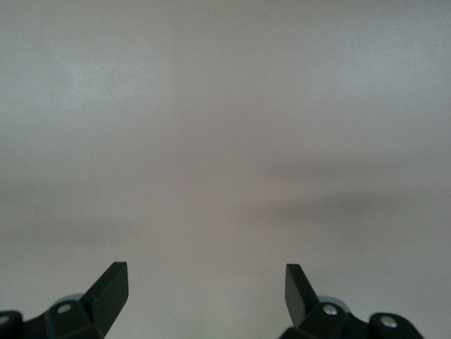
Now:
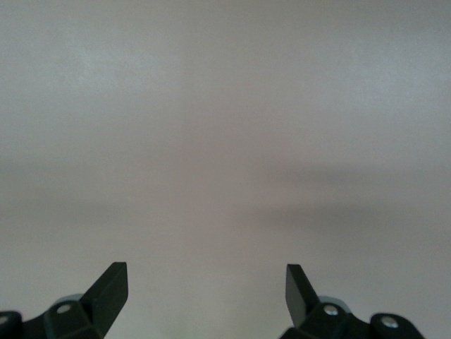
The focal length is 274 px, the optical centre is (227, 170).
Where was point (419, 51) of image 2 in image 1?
[413, 28]
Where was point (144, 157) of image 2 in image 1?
[142, 165]
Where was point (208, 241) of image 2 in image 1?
[216, 245]
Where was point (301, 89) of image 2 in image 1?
[295, 79]
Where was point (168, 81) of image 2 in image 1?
[159, 85]
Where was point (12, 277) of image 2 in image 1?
[20, 300]
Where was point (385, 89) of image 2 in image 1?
[382, 70]
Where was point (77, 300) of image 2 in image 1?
on the gripper
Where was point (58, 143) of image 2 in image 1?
[54, 158]
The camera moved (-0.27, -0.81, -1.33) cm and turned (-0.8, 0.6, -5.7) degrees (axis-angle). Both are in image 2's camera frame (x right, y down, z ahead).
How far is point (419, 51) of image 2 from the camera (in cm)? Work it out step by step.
In image 1: (413, 28)
Lens distortion: small
Corrected for the turn = (413, 28) rotated by (0.8, -0.6, 5.7) degrees = (423, 43)
Parallax in y = 43 - 51 = -8 px, too small to triangulate
Depth ≈ 47.0 cm
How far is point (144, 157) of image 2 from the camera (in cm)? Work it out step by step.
In image 1: (142, 165)
Lens distortion: small
Corrected for the turn = (142, 165) rotated by (0.8, -0.6, 5.7) degrees = (140, 153)
Parallax in x = 140 - 144 = -4 px, too small to triangulate
Depth ≈ 50.4 cm
